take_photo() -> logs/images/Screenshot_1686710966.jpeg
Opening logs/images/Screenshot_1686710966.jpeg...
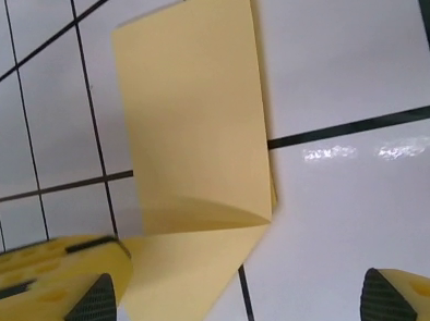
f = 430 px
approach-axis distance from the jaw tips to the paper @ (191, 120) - 119 millimeters
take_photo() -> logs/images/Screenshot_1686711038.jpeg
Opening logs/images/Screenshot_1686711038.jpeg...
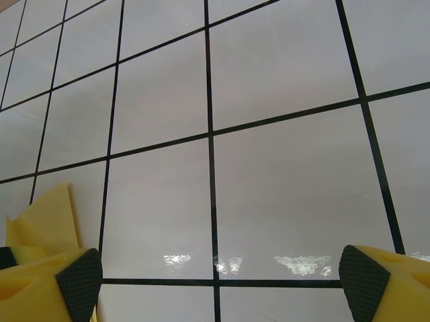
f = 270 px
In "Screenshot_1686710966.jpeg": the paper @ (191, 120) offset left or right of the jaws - 20 millimeters to the left
